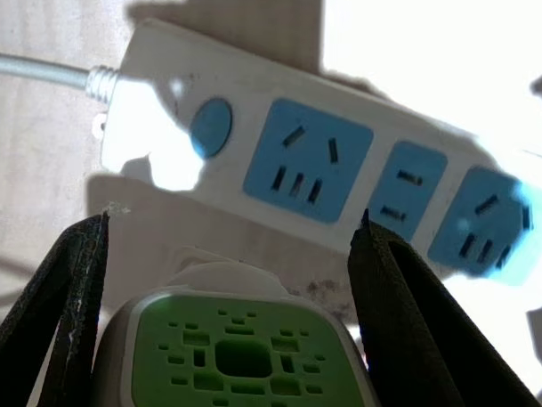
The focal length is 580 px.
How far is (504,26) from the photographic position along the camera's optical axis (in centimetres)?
22.9

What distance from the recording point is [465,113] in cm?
23.4

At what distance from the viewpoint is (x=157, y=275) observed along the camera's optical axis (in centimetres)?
24.0

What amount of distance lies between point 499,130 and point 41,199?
182 millimetres

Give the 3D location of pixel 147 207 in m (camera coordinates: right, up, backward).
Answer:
(-0.051, -0.001, -0.235)

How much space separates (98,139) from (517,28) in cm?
16.0

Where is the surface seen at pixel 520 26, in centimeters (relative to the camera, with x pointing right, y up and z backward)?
(8.8, 6.3, -22.9)

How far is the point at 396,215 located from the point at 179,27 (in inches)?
4.17

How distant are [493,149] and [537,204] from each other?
2.4cm

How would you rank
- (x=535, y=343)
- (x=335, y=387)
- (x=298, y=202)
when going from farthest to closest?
(x=535, y=343) > (x=298, y=202) > (x=335, y=387)

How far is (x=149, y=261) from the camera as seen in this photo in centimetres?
24.0

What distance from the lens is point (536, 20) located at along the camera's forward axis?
9.01 inches

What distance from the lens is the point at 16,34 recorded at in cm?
21.9

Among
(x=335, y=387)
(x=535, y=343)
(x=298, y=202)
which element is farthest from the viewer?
(x=535, y=343)

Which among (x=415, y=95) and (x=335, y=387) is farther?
(x=415, y=95)

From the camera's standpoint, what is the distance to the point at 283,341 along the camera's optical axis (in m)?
0.093

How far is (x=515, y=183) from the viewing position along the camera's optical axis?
0.687 ft

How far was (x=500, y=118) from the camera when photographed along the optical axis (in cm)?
23.5

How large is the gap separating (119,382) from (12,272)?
182 mm

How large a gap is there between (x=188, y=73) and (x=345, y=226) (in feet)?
0.249

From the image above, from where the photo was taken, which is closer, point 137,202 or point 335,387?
point 335,387

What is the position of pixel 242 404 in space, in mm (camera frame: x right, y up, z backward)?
(-4, -28, -79)
